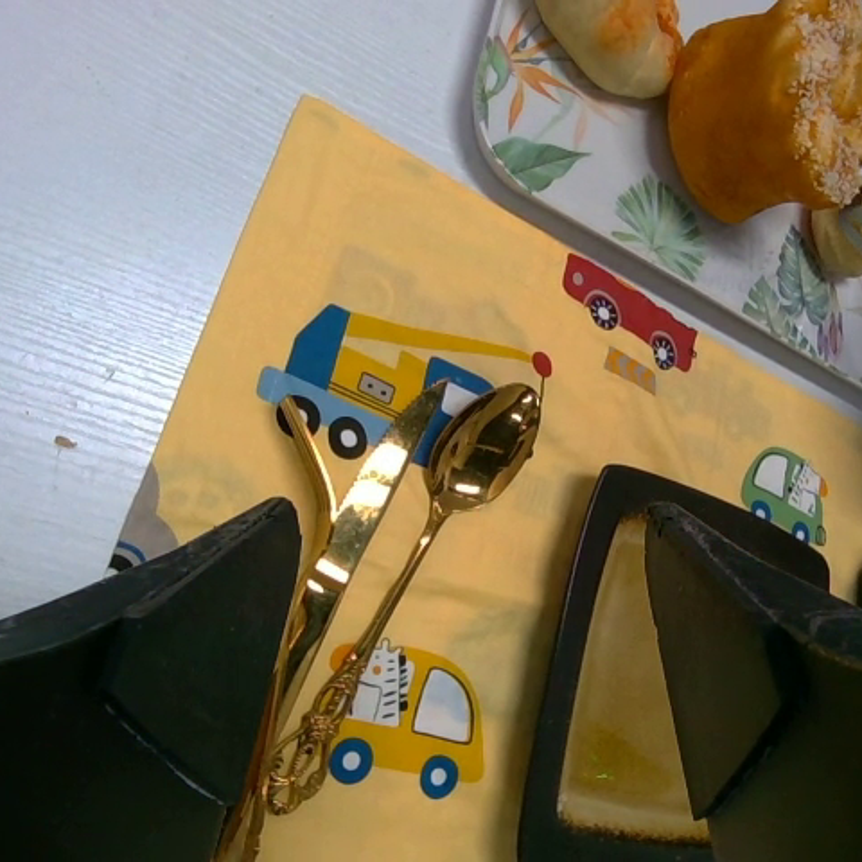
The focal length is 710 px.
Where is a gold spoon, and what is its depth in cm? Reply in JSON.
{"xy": [482, 449], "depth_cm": 31.4}
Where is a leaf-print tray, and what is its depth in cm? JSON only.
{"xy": [573, 148], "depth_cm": 38.7}
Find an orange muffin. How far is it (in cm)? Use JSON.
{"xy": [773, 99], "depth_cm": 34.9}
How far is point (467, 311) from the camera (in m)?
0.344
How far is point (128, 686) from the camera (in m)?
0.080
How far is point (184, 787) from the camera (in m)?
0.095
